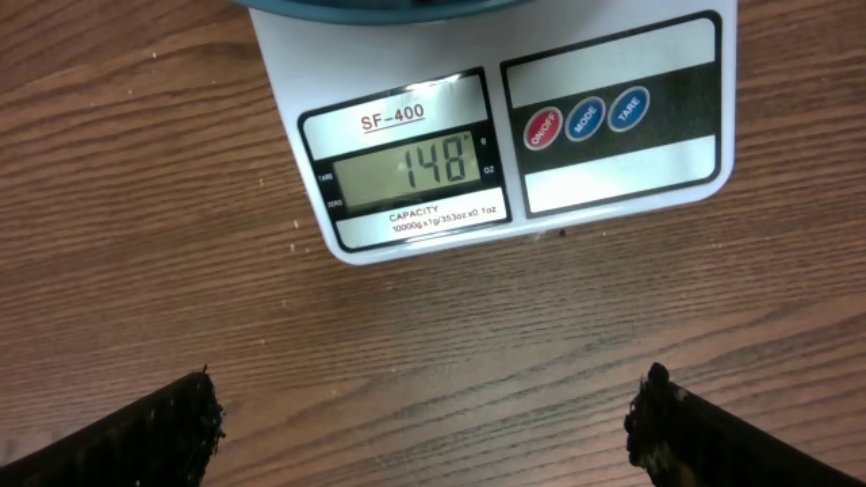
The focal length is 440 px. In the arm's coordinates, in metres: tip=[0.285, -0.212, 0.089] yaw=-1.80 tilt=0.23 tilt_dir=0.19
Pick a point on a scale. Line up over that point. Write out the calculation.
Scale: at (531, 117)
Where the gripper would land: (455, 267)
Gap right in the image ≈ 0.027 m
Gap up in the image ≈ 0.062 m
Image right, in the arm's axes = (cos(yaw), sin(yaw)) = (cos(-1.80), sin(-1.80)) = (-0.227, -0.974)
Image up, in the arm's axes = (-sin(yaw), cos(yaw)) = (0.974, -0.227)
Move = gap right × image right + gap up × image up = 0.027 × (-0.227, -0.974) + 0.062 × (0.974, -0.227) = (0.054, -0.040) m
Goal = tip + move = (0.285, -0.212) + (0.054, -0.040) = (0.339, -0.252) m
Length of the move = √(0.054² + (-0.040)²) = 0.067 m
Already lined up (within 0.02 m)? 0.067 ≥ 0.02, so no
